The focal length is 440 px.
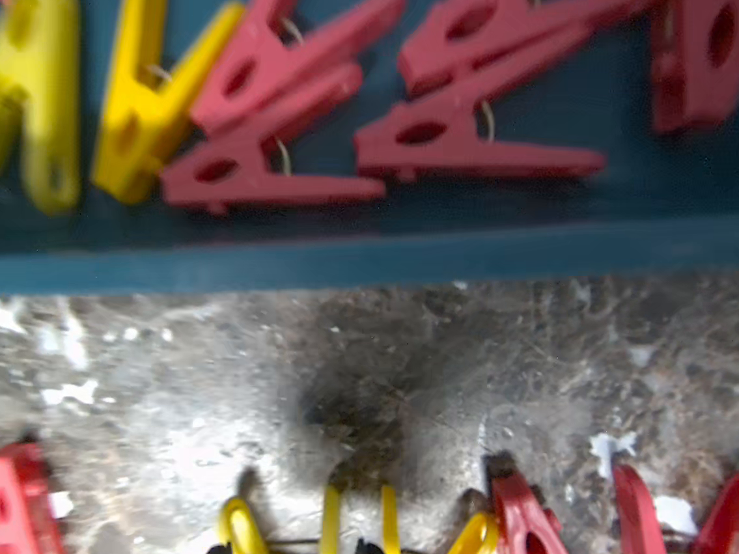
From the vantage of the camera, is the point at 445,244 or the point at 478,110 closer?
the point at 445,244

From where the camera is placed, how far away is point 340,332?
0.126m

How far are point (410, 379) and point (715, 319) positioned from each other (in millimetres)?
76

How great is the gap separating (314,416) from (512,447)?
2.19 inches

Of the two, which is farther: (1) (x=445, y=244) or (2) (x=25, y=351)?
(2) (x=25, y=351)

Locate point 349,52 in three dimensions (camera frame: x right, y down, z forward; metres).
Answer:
(-0.006, -0.050, 0.111)

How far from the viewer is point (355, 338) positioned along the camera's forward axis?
126mm

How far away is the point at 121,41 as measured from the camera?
104 millimetres

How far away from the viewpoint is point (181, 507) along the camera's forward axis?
0.128 m

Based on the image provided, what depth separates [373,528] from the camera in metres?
0.130

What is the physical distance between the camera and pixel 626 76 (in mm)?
119

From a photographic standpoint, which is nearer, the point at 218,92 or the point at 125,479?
the point at 218,92

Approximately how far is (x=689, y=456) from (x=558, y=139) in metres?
0.085

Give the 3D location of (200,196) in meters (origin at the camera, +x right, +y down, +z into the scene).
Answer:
(-0.043, -0.019, 0.106)

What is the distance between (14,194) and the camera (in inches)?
4.38

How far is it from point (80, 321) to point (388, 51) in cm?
11.5

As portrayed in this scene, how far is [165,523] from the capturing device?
12.8 cm

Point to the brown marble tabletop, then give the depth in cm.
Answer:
[279, 378], 12.6 cm
